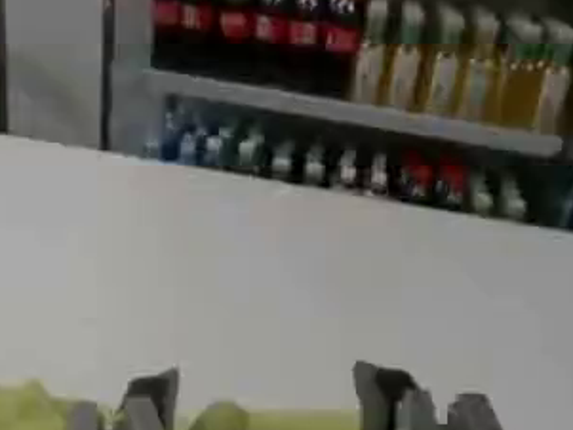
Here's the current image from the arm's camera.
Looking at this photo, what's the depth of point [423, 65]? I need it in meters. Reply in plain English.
Seen from the camera, point [423, 65] lies at a depth of 1.31 metres.

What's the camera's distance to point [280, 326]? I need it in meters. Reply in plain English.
The camera is separated from point [280, 326] by 0.40 metres.

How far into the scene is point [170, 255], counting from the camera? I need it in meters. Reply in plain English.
The estimated depth of point [170, 255] from the camera is 0.47 metres.

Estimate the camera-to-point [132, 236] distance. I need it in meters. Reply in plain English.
Seen from the camera, point [132, 236] lies at a depth of 0.48 metres.

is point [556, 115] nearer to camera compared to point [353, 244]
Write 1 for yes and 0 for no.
0

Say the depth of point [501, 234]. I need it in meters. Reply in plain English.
Measured from the camera, point [501, 234] is 0.60 metres away.

